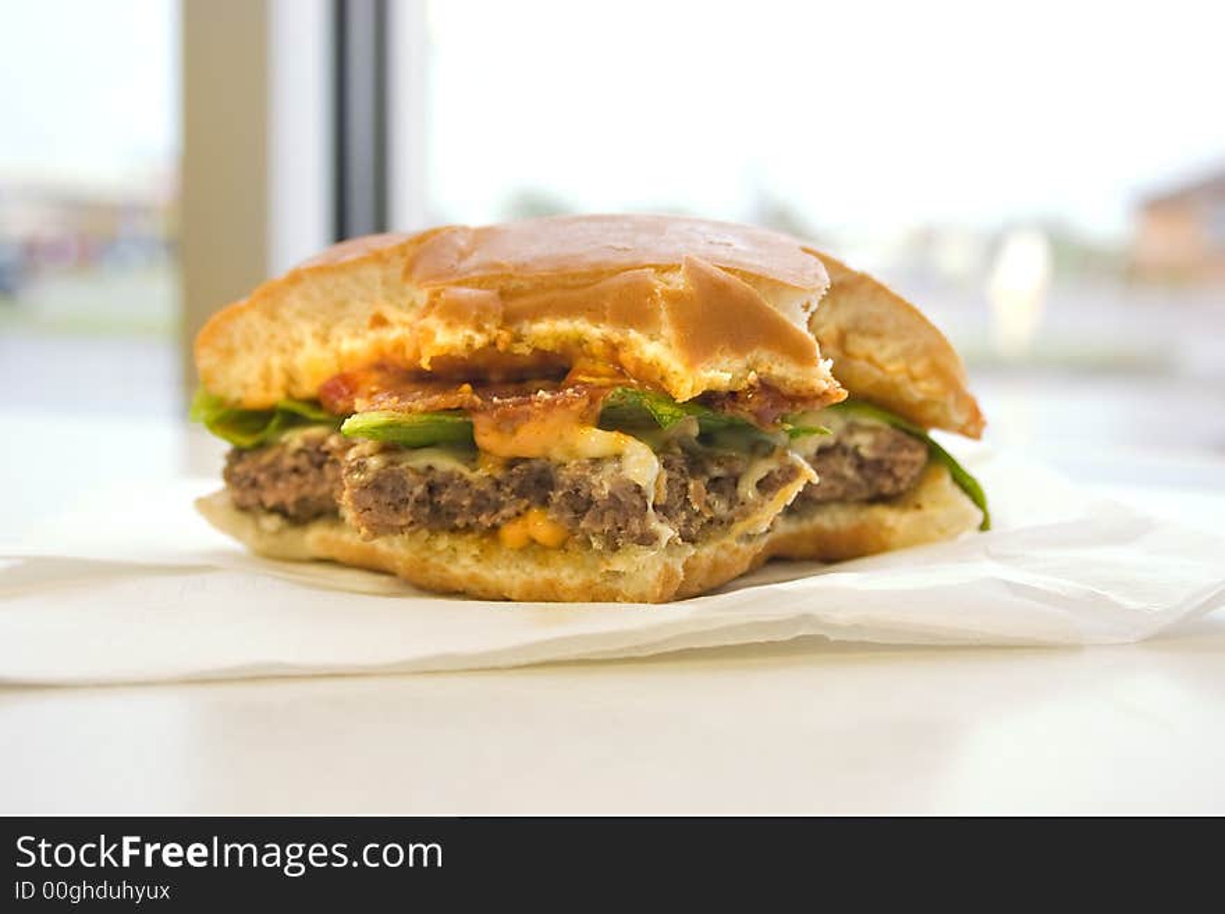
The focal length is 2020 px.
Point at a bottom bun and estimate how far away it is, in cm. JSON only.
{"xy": [497, 559], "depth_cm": 28.5}
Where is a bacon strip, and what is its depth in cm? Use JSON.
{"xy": [524, 397], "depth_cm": 28.6}
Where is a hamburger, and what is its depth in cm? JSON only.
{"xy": [526, 405], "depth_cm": 28.2}
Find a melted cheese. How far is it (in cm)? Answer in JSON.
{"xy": [570, 445], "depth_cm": 27.9}
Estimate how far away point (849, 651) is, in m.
0.268
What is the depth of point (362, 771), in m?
0.224
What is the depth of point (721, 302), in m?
0.280
